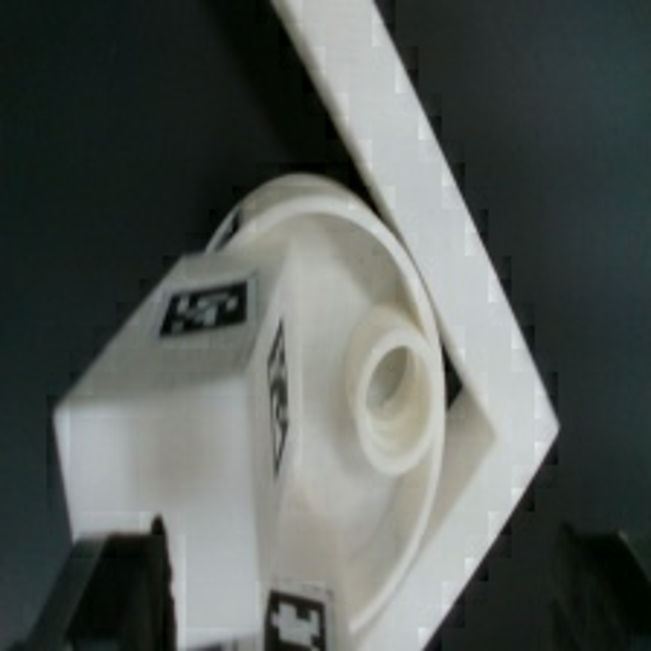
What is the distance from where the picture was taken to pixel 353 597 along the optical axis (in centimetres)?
18.8

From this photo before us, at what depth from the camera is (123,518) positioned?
92mm

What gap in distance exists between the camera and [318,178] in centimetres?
17.6

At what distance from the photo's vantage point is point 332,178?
0.593ft

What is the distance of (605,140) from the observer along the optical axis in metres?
0.202

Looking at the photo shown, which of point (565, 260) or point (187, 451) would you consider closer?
point (187, 451)

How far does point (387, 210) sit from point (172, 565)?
95 mm

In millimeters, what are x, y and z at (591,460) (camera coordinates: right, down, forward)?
(129, 39, 228)

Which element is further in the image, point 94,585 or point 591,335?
point 591,335

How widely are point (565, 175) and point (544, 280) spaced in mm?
27

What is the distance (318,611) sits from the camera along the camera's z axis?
5.88 inches

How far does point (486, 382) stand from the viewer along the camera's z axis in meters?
0.174

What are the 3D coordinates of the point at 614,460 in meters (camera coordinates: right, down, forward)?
(0.143, 0.040, 0.231)

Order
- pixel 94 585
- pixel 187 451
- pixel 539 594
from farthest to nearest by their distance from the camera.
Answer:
1. pixel 539 594
2. pixel 187 451
3. pixel 94 585

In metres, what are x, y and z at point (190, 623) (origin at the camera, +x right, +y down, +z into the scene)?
(-0.030, 0.036, 0.098)

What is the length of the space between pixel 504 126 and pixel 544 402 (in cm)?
6.5

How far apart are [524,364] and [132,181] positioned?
151 mm

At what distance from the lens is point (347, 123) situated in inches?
5.89

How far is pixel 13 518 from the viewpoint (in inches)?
7.02

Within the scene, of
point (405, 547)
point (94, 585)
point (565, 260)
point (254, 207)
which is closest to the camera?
point (94, 585)

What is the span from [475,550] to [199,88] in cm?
14.6

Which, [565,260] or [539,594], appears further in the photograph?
[539,594]

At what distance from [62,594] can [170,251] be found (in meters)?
0.114
